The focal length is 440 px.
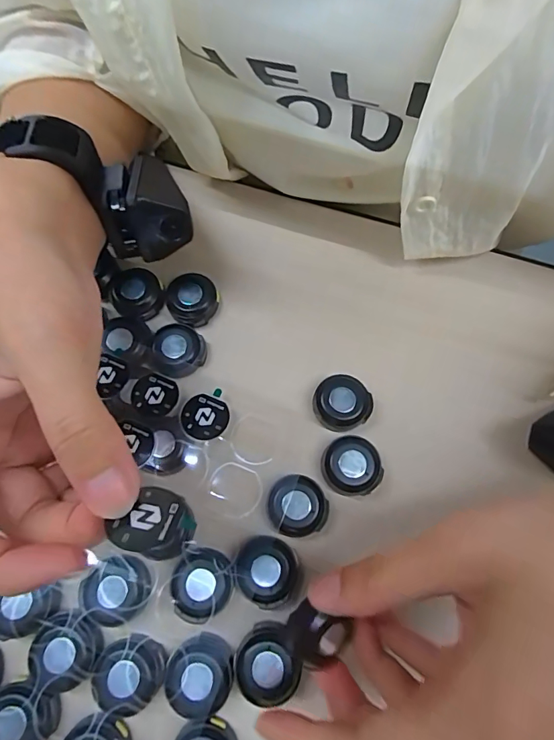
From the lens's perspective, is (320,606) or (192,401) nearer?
(320,606)

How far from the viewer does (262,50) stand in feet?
0.622

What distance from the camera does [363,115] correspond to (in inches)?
9.12

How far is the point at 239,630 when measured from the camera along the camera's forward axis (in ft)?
0.689

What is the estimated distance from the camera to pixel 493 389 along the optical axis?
0.831ft

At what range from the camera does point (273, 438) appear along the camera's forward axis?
22.9cm

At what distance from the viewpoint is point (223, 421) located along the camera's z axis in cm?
22.8

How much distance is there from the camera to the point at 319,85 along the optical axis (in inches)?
8.02

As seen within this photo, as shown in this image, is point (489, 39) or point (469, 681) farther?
point (489, 39)

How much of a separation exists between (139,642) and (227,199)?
25.1 cm

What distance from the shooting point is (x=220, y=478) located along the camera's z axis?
21.8 centimetres

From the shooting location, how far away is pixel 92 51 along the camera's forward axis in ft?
0.805

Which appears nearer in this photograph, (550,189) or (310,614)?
(310,614)

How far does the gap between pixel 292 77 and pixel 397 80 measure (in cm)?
4.9

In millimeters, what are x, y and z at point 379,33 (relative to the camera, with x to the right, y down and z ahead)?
(39, -128, 168)

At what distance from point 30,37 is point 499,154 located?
0.830 ft

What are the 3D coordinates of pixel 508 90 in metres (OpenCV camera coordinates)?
(0.086, -0.104, 0.164)

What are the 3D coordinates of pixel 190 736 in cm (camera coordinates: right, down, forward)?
(-3.6, 15.4, 18.5)

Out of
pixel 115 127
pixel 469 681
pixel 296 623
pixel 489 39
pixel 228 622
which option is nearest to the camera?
pixel 469 681

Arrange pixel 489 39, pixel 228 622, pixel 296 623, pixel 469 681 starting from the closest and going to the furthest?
pixel 469 681 < pixel 489 39 < pixel 296 623 < pixel 228 622

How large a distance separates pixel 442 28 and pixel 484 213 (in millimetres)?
91

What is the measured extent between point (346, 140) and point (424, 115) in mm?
82

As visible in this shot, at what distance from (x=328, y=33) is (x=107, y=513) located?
0.195 m
